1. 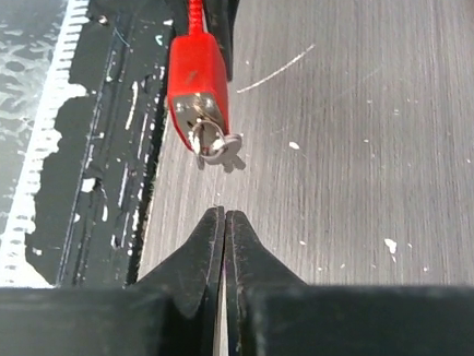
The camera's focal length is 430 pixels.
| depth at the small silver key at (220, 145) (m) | 0.15 |
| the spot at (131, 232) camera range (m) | 0.36 |
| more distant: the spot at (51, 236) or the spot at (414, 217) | spot at (51, 236) |
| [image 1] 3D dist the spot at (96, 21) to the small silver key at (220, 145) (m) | 0.35 |
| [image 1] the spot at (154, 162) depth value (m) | 0.38 |
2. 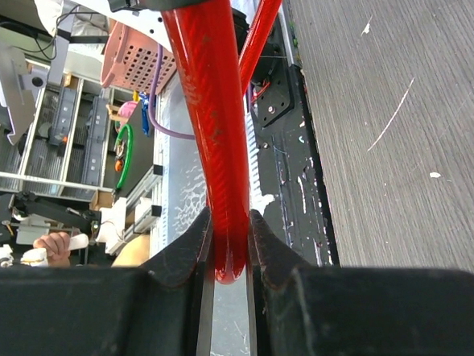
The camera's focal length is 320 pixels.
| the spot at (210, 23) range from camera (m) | 0.07 |
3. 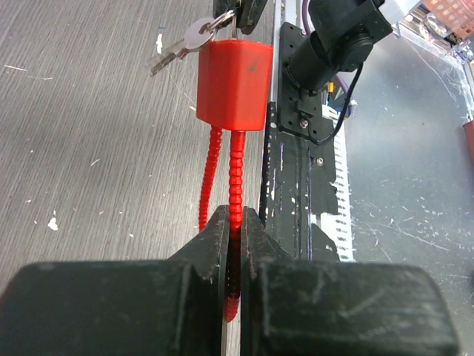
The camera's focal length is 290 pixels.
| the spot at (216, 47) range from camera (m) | 0.10 |
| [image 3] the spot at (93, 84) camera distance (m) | 0.30 |
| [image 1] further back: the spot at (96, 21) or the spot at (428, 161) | spot at (96, 21) |
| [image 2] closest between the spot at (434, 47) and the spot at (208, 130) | spot at (208, 130) |
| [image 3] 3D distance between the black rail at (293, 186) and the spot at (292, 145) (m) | 0.06 |
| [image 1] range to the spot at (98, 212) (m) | 0.37 |
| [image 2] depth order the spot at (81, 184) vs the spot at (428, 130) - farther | spot at (81, 184) |
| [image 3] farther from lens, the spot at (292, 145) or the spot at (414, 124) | spot at (414, 124) |
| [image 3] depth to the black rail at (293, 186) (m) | 0.36 |
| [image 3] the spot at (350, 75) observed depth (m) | 0.50 |
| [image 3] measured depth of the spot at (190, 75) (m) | 0.35 |
